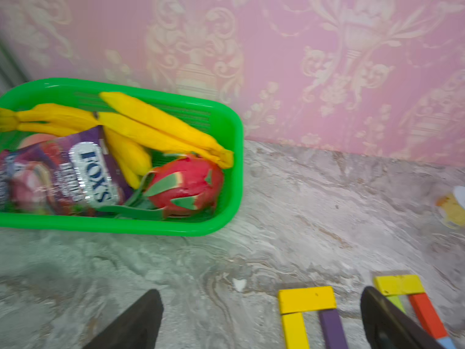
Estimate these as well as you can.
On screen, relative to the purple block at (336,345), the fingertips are higher.
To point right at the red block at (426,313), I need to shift 277 mm right and 252 mm down.
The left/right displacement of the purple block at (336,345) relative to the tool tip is 107 mm right.
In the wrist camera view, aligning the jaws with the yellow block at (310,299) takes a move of 76 mm right and 210 mm down.
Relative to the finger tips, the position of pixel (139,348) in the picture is lower.
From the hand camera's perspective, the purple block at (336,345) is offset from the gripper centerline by 239 mm down.
